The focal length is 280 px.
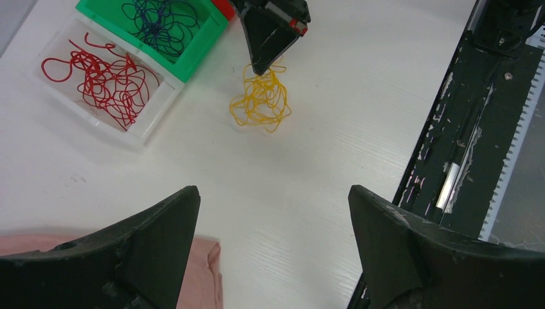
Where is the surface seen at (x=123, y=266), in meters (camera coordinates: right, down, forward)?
(-0.042, 0.030, 0.075)

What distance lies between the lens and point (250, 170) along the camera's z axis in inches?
16.67

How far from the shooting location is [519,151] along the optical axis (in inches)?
15.71

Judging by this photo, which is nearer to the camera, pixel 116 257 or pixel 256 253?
pixel 116 257

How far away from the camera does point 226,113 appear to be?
441 mm

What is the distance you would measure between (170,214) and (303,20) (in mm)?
241

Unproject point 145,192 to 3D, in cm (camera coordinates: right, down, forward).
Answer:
(-20.4, 5.8, 42.9)

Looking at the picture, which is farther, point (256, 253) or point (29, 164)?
point (29, 164)

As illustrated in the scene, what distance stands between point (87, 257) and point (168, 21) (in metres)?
0.496

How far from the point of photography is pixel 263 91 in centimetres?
44.1

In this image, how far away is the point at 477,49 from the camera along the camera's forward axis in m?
0.429

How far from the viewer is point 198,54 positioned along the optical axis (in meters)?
0.426

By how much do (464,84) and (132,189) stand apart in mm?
538

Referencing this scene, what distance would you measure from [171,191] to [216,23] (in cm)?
26.8

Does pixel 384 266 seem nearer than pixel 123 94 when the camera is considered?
Yes

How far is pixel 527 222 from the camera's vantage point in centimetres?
38.3

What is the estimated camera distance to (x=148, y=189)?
1.409 ft
